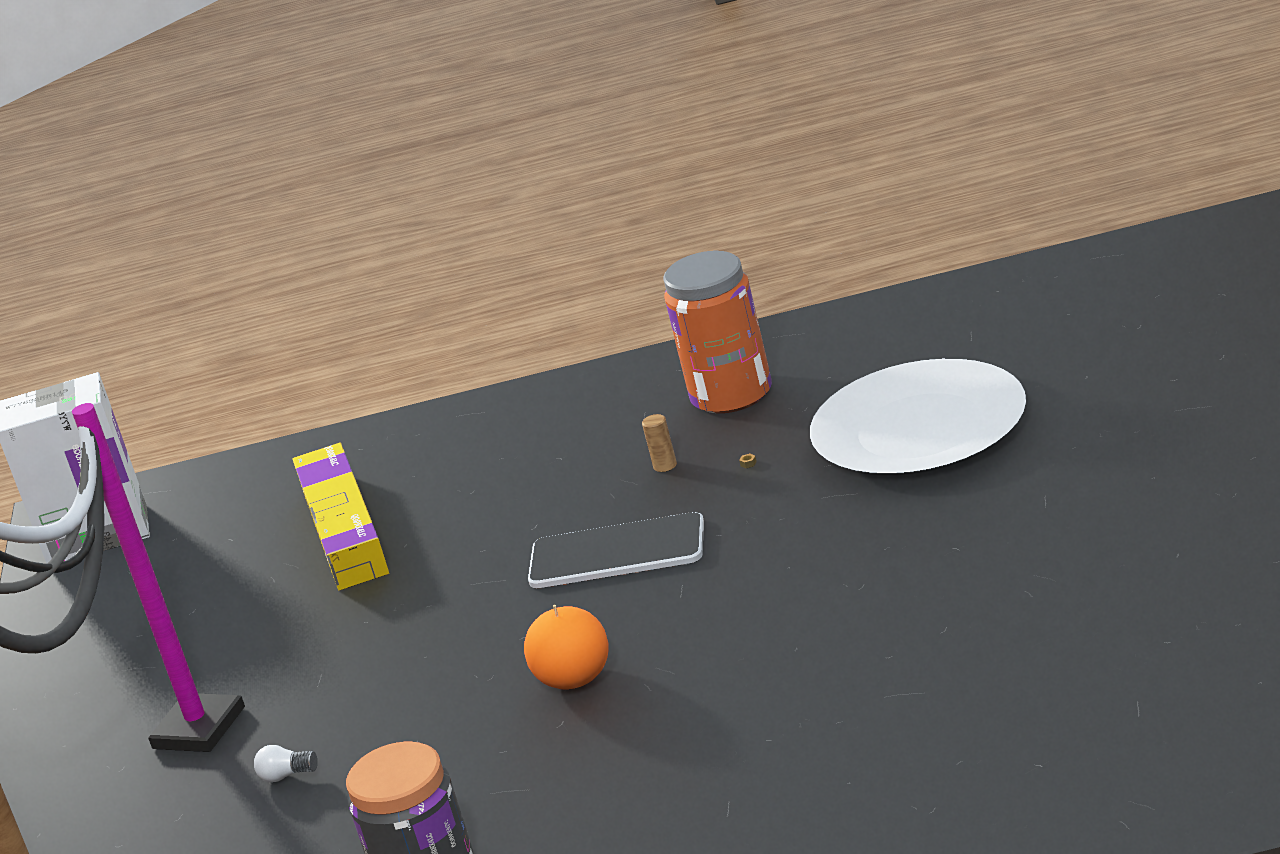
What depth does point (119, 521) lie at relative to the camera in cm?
233.2

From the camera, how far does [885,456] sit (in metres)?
2.567

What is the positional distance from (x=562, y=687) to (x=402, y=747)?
21.2 cm

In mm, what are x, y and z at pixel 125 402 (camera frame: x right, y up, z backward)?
(-797, 38, -4535)

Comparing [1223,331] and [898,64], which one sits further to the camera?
[898,64]

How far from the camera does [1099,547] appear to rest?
2.376 metres

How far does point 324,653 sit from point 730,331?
477 mm

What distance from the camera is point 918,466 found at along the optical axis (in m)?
2.520

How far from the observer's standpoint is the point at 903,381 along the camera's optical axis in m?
2.661

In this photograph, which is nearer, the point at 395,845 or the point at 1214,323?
the point at 395,845

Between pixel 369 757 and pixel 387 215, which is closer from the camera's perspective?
pixel 369 757

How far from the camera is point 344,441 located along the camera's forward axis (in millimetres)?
2827

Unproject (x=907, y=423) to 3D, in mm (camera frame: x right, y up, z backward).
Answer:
(238, 3, -2608)

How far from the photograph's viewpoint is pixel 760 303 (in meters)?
4.345

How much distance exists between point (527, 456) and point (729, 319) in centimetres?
23.3

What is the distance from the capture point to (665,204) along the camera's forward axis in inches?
185.79

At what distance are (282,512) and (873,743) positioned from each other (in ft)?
2.441
